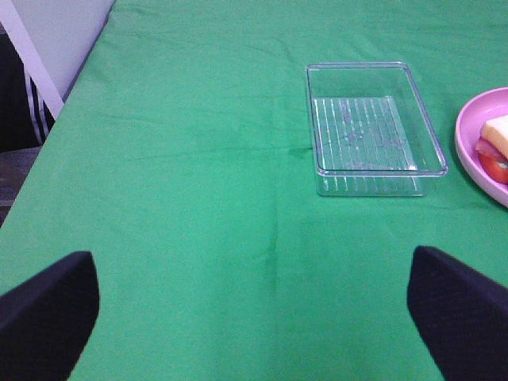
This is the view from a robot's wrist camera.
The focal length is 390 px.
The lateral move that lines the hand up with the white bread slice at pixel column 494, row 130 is 0.275 meters right.
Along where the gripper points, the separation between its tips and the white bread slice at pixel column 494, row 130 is 0.324 meters.
